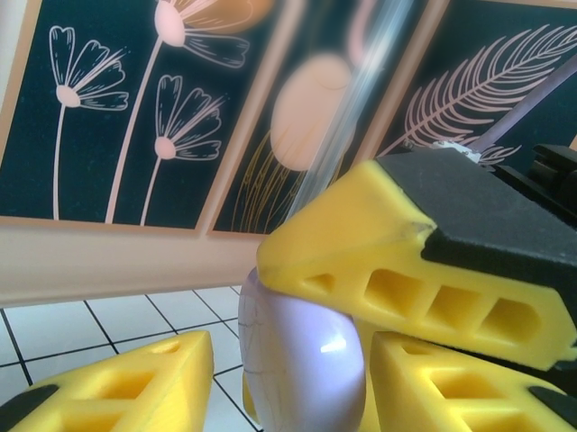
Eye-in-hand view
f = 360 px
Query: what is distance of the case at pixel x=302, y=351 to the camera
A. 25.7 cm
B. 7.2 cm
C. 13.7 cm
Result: B.
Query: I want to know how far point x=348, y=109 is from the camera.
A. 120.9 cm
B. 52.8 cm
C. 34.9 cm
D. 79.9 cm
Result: D.
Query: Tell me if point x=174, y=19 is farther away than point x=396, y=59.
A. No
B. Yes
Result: A.
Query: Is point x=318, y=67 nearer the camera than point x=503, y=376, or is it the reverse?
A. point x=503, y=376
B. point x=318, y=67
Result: A.
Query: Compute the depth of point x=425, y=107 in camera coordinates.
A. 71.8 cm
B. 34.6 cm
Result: A.
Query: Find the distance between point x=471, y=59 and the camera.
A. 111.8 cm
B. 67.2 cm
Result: B.
